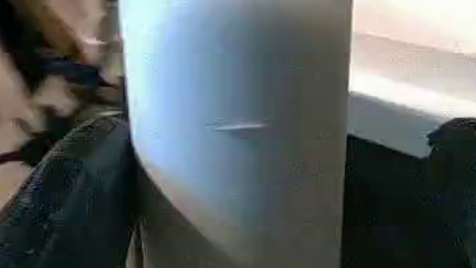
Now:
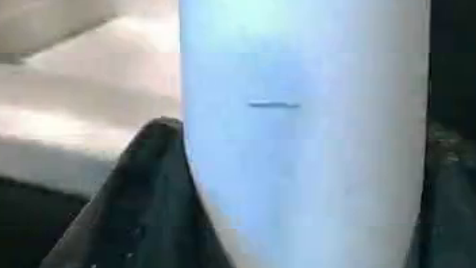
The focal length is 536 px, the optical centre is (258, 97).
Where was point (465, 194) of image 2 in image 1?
on the gripper
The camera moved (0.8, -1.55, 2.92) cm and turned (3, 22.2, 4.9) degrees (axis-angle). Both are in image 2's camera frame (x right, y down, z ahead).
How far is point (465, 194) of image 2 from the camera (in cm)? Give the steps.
In image 1: it moves with the camera, so can't triangulate
Depth ≈ 7.8 cm
